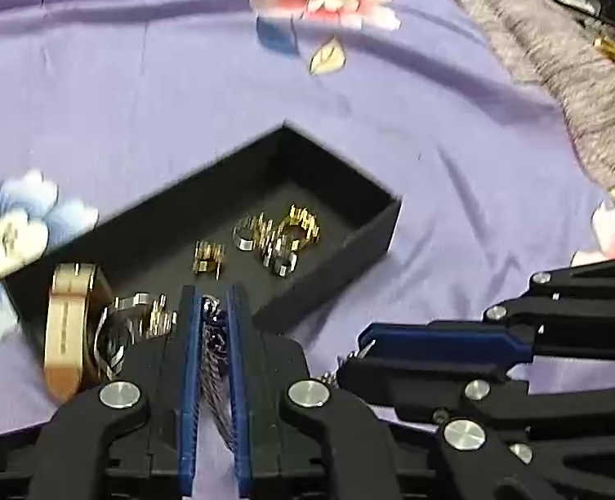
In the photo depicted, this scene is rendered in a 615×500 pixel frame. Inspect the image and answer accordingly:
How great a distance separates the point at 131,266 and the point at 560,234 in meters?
0.28

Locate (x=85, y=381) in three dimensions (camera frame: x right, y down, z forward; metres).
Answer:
(-0.090, 0.058, 0.190)

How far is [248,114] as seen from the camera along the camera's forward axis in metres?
0.38

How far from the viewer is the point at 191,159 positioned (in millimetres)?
341

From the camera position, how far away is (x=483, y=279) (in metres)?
0.28

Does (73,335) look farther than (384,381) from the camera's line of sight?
Yes

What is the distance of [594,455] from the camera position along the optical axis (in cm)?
9.8

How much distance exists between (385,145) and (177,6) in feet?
0.86

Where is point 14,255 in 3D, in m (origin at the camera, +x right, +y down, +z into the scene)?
(-0.177, 0.008, 0.269)

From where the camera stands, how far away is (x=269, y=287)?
0.28m

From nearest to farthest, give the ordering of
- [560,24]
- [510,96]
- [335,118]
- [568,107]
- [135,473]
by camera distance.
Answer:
[135,473] < [335,118] < [510,96] < [568,107] < [560,24]

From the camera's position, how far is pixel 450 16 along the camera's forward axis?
0.50 meters

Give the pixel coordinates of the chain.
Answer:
(215, 354)

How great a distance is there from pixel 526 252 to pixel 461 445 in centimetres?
25.8

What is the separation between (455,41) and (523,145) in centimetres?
14.4

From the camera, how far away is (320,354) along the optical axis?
25.5cm

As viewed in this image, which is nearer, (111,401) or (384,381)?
(111,401)

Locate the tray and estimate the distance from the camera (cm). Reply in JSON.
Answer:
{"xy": [340, 166], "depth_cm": 29.3}

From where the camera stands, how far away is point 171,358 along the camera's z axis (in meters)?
0.09
